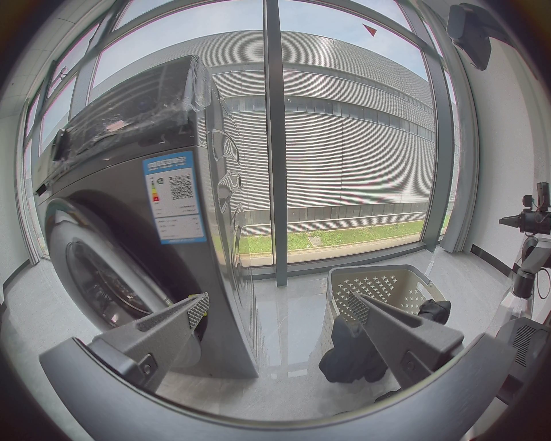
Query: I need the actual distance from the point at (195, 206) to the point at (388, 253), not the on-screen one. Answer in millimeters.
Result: 1381
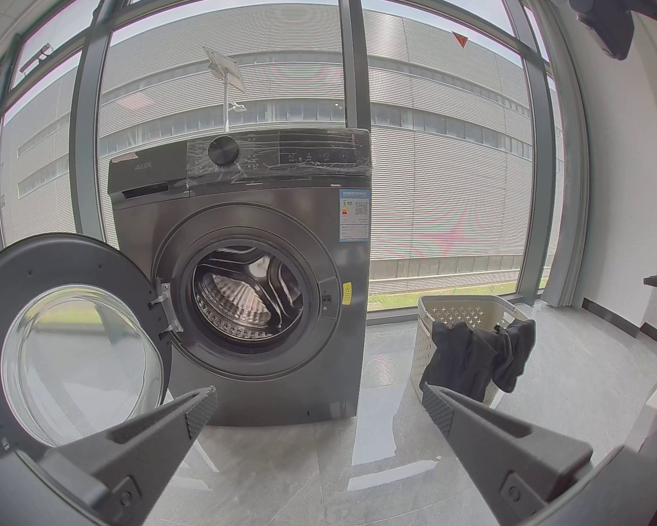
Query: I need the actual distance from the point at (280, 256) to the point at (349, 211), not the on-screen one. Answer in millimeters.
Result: 173
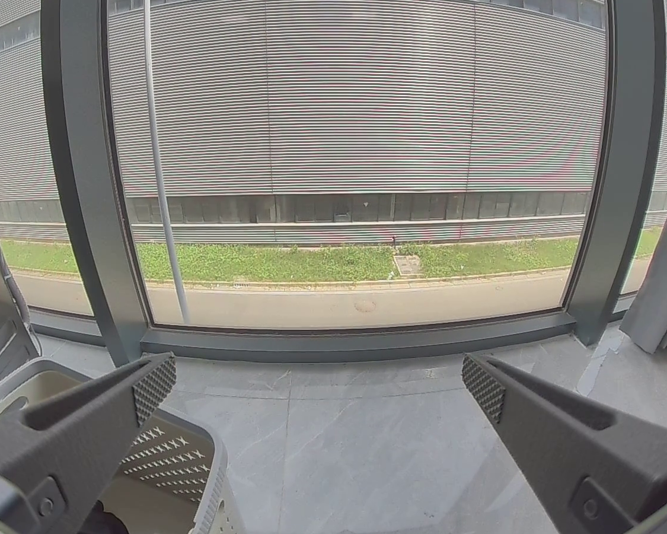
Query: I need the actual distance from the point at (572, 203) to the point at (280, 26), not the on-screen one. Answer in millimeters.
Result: 977
